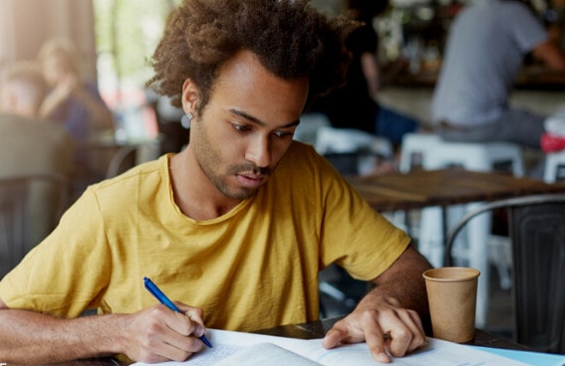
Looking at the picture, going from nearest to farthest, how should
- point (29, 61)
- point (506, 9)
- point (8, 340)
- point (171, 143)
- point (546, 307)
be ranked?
point (8, 340) → point (546, 307) → point (506, 9) → point (171, 143) → point (29, 61)

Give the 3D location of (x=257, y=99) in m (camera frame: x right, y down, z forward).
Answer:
(-0.04, -0.14, 1.55)

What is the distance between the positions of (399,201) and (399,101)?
10.9 feet

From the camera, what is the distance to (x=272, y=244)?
170 cm

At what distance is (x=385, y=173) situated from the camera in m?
3.59

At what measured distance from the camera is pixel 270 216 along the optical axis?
1.70 metres

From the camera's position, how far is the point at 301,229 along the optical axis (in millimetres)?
1741

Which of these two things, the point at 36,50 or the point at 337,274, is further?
the point at 36,50

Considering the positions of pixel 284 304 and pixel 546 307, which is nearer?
pixel 284 304

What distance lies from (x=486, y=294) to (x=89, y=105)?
288 cm

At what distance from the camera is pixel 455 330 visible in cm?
144

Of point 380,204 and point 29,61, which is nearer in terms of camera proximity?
point 380,204

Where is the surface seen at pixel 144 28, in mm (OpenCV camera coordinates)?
(-1231, -1387, 8196)

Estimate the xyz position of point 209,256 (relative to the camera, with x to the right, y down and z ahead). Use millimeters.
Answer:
(-129, 130, 1633)

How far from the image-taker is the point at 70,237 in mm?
1564

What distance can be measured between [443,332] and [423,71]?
4249 millimetres

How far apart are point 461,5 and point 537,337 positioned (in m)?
3.86

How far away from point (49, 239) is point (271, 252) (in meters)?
0.40

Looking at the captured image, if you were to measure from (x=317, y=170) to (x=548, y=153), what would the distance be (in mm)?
2490

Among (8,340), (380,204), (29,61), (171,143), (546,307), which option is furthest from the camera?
(29,61)

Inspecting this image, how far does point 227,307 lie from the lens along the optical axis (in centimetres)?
166

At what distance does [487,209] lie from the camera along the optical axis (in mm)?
2232

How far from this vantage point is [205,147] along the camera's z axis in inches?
63.2
